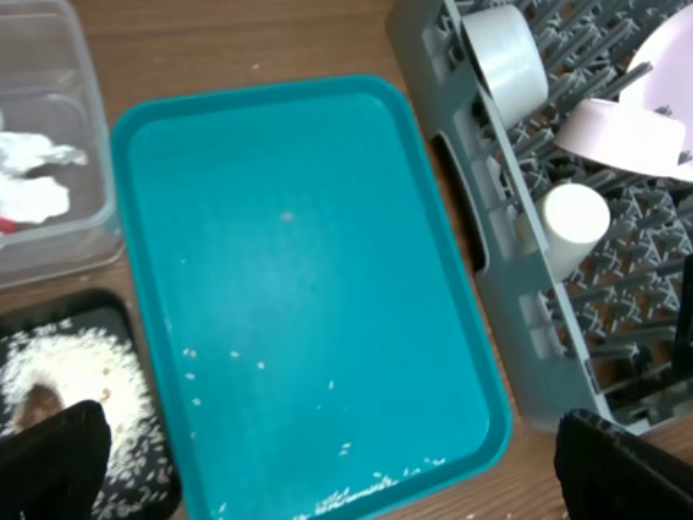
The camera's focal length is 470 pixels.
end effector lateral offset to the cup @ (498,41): Right 6 inches
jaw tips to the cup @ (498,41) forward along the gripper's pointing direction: 15 inches
